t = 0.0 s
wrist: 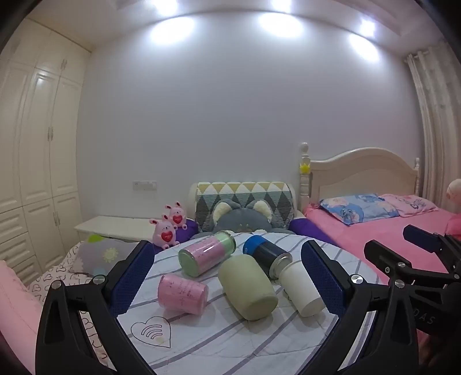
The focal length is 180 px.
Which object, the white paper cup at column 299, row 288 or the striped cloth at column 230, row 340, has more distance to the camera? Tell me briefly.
Probably the white paper cup.

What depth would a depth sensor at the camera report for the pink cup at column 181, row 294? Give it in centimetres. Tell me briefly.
22.7 cm or so.

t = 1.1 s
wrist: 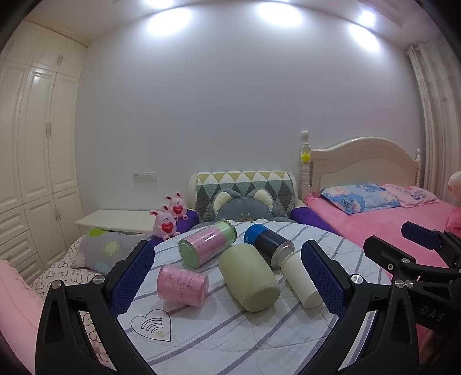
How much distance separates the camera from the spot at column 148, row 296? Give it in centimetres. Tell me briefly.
24.7 cm or so.

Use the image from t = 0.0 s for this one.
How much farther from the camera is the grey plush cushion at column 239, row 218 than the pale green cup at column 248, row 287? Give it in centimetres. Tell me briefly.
I'd say 78.9 cm.

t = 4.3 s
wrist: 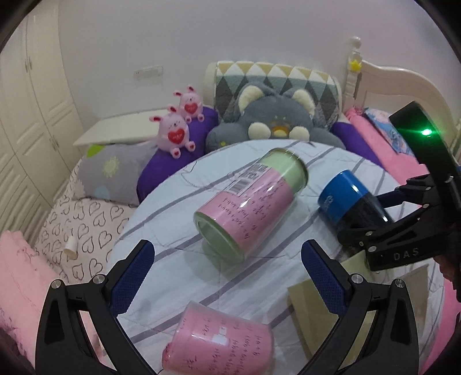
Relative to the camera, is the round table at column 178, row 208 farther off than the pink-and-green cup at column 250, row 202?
yes

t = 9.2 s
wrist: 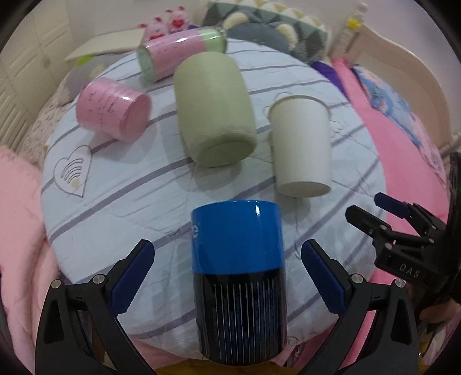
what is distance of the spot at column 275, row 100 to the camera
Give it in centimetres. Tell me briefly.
Depth: 23.3 cm.

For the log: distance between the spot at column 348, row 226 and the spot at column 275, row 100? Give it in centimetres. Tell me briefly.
About 19.9 cm apart.

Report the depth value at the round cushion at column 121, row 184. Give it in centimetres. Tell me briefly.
Approximately 15.3 cm.

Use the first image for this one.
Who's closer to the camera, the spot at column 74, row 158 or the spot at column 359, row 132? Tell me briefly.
The spot at column 359, row 132 is closer.

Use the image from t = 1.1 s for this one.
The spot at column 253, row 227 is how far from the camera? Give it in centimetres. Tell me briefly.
Roughly 40.5 cm from the viewpoint.

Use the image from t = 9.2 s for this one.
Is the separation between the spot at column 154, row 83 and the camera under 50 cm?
yes

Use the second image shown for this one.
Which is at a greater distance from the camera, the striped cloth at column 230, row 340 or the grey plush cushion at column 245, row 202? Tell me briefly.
I'd go with the grey plush cushion.

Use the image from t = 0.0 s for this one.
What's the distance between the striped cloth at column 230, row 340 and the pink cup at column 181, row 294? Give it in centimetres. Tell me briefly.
Best guess: 10.2 cm.

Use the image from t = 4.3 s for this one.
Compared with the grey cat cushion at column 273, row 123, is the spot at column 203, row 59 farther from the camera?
yes

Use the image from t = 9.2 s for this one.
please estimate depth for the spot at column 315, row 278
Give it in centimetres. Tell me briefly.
I'd estimate 8.7 cm.

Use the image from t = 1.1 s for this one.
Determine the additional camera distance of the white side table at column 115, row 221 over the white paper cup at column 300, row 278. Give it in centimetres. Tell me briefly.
Around 98.6 cm deeper.

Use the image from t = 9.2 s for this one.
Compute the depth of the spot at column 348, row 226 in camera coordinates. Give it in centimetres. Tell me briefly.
Its depth is about 17.2 cm.

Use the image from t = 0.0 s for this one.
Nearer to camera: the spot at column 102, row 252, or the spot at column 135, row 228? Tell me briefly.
The spot at column 102, row 252 is closer.

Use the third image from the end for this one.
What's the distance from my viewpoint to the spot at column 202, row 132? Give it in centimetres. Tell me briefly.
It's roughly 127.3 cm from the lens.

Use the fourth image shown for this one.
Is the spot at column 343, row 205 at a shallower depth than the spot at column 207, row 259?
no

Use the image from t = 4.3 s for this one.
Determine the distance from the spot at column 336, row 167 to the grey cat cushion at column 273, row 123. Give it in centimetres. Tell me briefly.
I get 49.5 cm.

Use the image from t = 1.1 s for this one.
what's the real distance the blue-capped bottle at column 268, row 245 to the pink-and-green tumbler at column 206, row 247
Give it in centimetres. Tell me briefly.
That's roughly 12.4 cm.

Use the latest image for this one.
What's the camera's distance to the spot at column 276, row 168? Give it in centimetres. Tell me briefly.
Approximately 16.2 cm.

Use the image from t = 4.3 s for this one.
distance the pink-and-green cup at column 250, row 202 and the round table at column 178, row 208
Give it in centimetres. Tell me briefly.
Just about 11.3 cm.

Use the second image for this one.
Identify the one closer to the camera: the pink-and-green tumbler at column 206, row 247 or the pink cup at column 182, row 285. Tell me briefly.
The pink cup, by the look of it.

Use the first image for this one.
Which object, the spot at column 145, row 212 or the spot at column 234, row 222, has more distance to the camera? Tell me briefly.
The more distant is the spot at column 145, row 212.

